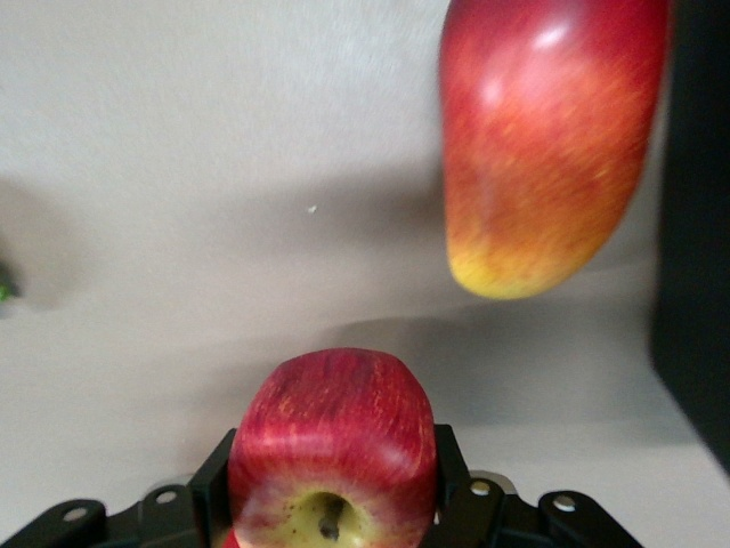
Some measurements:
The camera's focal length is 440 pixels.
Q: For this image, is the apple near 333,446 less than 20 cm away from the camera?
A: yep
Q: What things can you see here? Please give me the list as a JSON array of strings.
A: ["red apple", "red and yellow mango-like fruit", "black gripper", "black object at the right edge", "small green item at the left edge", "tiny white speck", "pale surface"]
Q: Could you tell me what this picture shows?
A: A black gripper is around a red apple above a pale surface, with a red and yellow mango-like fruit nearby and a dark object along the right edge.
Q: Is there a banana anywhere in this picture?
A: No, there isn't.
